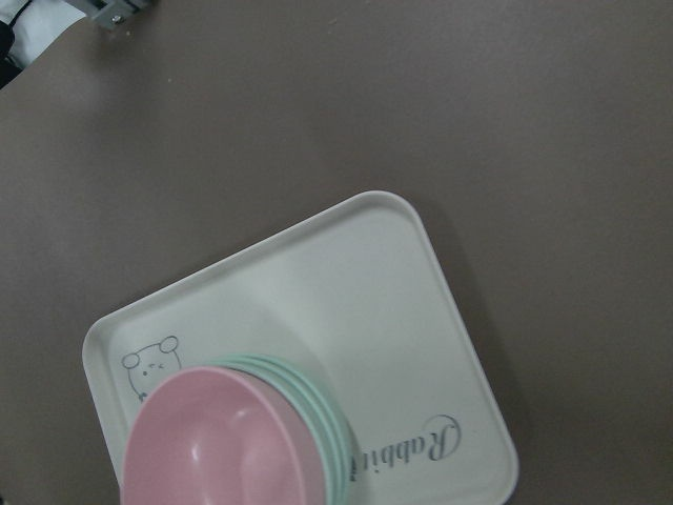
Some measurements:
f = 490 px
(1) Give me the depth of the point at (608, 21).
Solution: 30.2cm
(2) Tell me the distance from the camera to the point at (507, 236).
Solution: 31.9cm
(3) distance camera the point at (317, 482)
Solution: 28.8cm
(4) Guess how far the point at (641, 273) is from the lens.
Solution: 29.3cm
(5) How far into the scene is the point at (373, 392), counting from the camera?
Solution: 34.4cm
